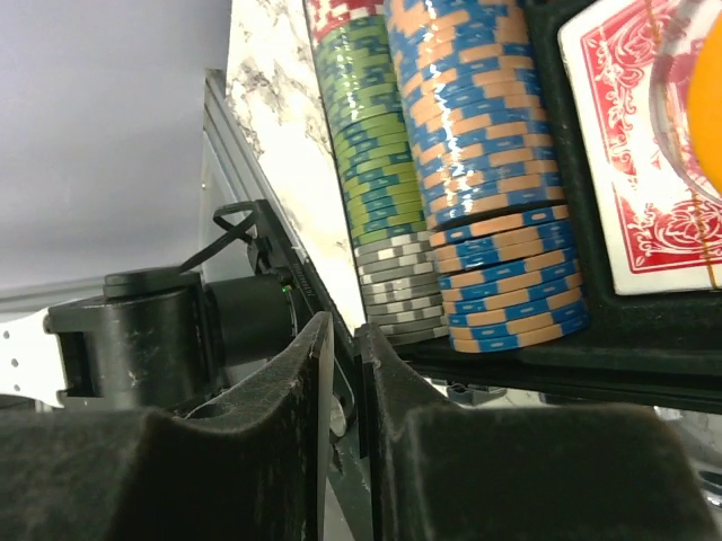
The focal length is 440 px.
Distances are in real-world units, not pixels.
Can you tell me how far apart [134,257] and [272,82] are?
0.390 meters

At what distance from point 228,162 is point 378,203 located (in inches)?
13.82

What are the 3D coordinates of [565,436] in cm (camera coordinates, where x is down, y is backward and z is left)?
(1.2, -3.1, -1.4)

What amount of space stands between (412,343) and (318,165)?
16.9cm

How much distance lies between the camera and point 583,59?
0.324 feet

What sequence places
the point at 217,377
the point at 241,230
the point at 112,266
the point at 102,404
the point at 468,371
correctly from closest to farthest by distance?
1. the point at 468,371
2. the point at 102,404
3. the point at 217,377
4. the point at 241,230
5. the point at 112,266

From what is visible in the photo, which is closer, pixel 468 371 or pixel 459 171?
pixel 459 171

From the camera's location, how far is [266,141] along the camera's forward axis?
354 mm

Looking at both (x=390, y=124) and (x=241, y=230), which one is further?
(x=241, y=230)

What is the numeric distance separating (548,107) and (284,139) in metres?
0.243

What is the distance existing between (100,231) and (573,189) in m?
0.584

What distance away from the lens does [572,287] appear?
10.6cm

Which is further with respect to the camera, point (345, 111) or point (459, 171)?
point (345, 111)

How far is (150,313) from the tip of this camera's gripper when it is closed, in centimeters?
15.3

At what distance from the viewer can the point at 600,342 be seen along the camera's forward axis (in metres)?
0.094

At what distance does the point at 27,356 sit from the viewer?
0.266 metres

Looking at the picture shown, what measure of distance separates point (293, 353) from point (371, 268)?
0.048 metres

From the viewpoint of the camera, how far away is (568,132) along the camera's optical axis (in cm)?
10.5

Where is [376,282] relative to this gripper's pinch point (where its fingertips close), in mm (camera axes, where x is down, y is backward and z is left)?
(-17, -2, -10)

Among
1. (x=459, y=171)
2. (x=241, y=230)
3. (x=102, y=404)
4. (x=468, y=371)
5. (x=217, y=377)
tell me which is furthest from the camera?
(x=241, y=230)

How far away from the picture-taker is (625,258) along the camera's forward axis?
0.321 ft

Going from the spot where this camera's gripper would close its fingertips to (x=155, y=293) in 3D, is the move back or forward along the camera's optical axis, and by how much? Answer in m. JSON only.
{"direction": "forward", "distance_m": 0.106}

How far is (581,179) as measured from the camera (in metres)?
0.104

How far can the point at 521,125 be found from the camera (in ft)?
0.348

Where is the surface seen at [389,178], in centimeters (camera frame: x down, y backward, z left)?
(-3.1, -14.4, -0.8)

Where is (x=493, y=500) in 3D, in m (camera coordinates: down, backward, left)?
(0.015, -0.029, -0.008)

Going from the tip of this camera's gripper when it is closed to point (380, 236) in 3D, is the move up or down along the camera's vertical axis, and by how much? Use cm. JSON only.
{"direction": "up", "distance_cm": 3.2}
